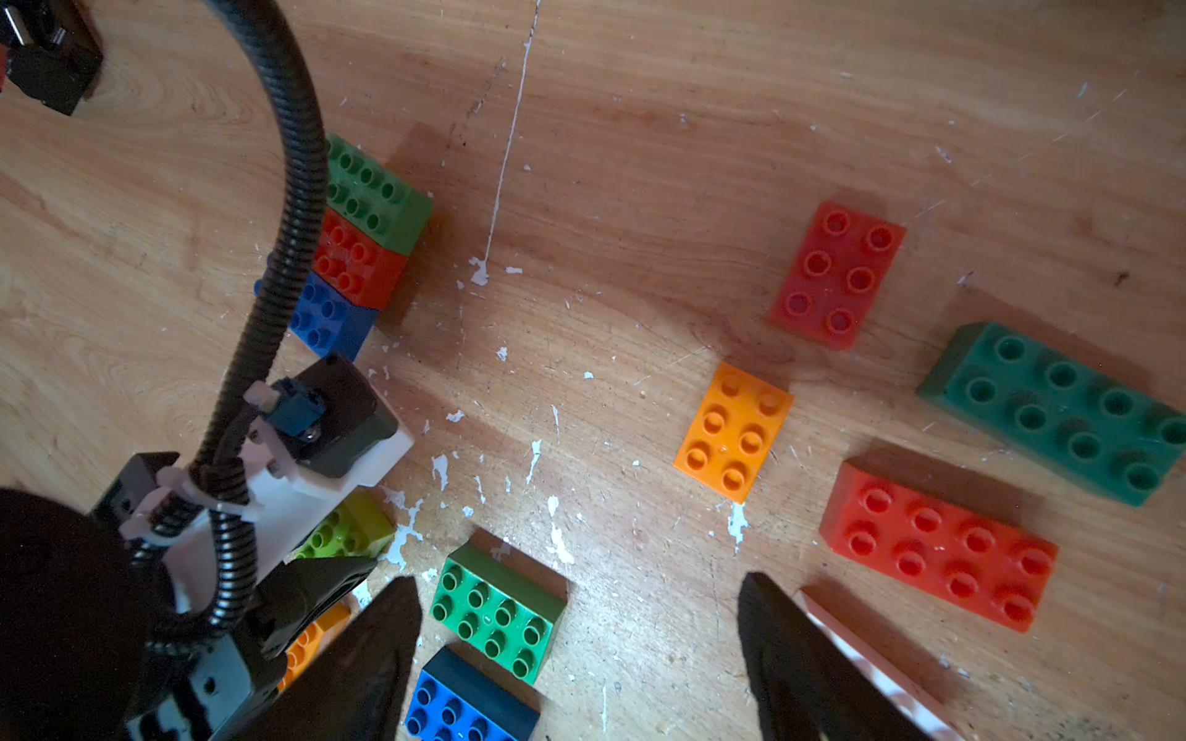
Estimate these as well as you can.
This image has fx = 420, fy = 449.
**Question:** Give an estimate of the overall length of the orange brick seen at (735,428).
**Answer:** approx. 4.7 cm

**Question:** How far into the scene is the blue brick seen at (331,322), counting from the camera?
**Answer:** approx. 21.7 cm

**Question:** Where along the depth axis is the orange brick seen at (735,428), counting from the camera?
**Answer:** approx. 17.4 cm

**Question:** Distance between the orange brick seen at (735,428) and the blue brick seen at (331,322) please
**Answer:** approx. 20.4 cm

